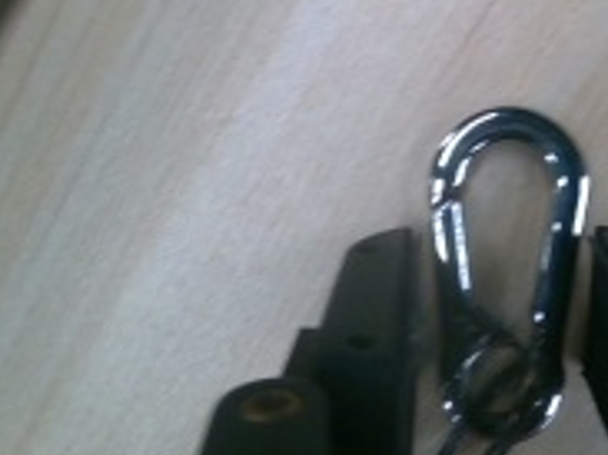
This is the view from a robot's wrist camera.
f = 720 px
Would the point at 21,293 be farther from the viewpoint than the silver snap hook at pixel 506,280?

yes

Distance, the point at 121,217 to the point at 370,41 (centimeters)? Roughly is fine.

5 centimetres

If I'm looking through this camera, how far away is the point at 470,194 (centimeters)? Roughly is fine.

11 centimetres

distance from camera to the point at 144,453 (centimeters)? Roughly is fine.

12 centimetres

What's the range from the camera to the point at 121,217 (centimeters)? Roughly is fine.

12 centimetres

Report the depth value at the point at 367,214. In centimeters, please. Roughly is fine.

11 centimetres

From the camera, how far is the point at 194,277 (centimeters)? Roughly is fine.

11 centimetres

